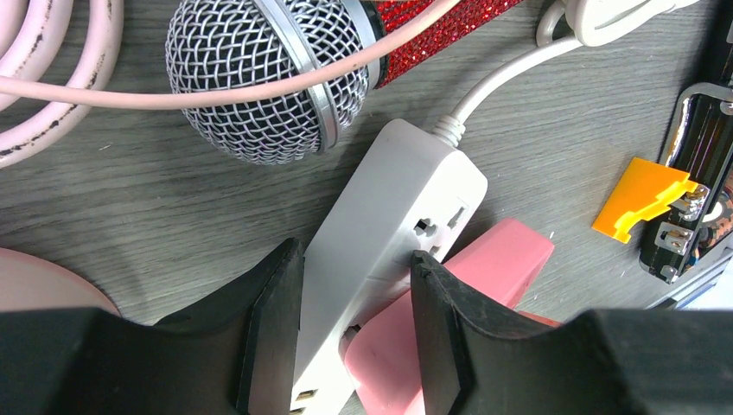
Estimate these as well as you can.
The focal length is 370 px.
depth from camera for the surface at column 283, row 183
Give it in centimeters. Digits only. 14.5
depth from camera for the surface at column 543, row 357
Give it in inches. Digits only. 1.8
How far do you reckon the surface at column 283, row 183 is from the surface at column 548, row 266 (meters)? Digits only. 0.239
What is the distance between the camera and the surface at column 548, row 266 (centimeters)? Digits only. 29.5
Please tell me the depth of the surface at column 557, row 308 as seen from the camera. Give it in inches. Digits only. 13.4
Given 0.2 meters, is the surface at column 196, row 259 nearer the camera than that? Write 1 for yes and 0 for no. 1
